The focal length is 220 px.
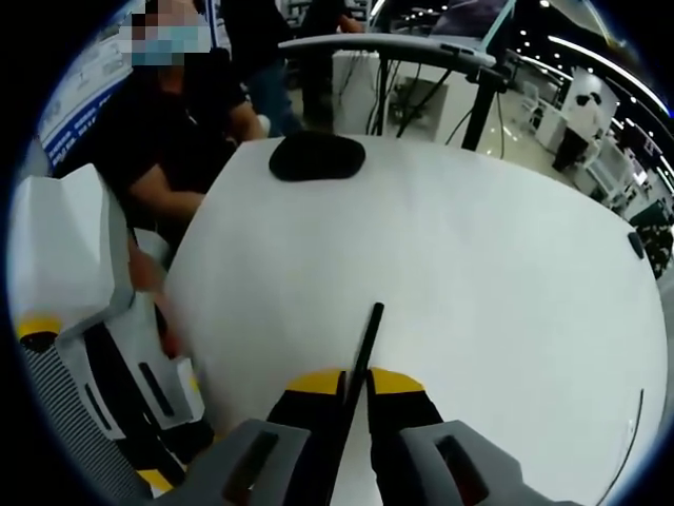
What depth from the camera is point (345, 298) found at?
15.0cm

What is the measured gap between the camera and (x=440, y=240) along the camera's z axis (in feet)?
0.580

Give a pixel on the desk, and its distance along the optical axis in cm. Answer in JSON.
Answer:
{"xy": [484, 274], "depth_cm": 16.0}

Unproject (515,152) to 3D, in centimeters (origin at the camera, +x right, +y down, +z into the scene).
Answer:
(200.3, -130.3, 184.1)

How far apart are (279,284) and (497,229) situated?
0.686 ft

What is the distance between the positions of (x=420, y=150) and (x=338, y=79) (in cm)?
130.0

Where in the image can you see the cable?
(369, 332)

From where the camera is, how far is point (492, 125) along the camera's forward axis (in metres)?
2.176

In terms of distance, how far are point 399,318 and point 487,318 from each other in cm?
7.1

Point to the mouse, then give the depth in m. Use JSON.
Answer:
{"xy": [317, 157], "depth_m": 0.211}

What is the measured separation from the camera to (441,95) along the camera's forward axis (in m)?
1.191

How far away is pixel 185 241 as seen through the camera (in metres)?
0.176

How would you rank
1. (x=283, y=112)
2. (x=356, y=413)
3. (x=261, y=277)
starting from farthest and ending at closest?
(x=283, y=112), (x=261, y=277), (x=356, y=413)

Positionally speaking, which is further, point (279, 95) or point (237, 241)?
point (279, 95)

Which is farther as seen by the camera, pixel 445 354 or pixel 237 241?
pixel 237 241

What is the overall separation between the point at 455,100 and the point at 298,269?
5.584ft

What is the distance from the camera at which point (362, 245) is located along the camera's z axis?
17.3 centimetres

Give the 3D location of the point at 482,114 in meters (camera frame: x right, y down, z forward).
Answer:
(0.269, -0.292, 0.307)

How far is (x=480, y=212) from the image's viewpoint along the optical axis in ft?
0.650

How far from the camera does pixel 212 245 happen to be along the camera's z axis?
174 mm
